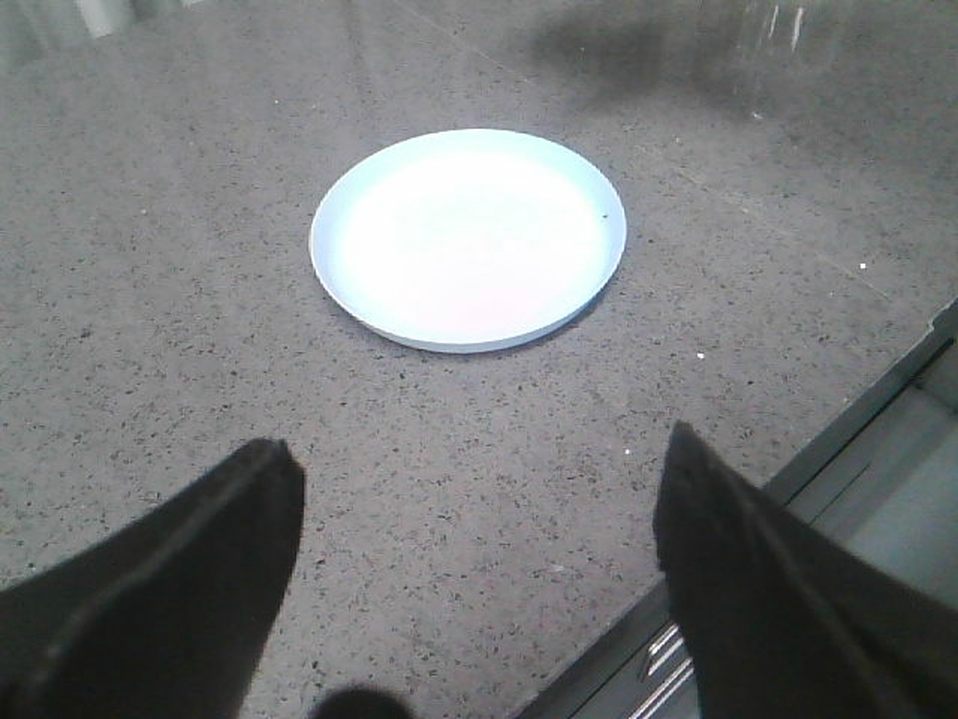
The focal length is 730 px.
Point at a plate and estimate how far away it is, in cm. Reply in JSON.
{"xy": [464, 240], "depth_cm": 44.2}
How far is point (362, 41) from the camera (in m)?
0.619
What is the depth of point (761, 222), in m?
0.445
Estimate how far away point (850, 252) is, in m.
0.425
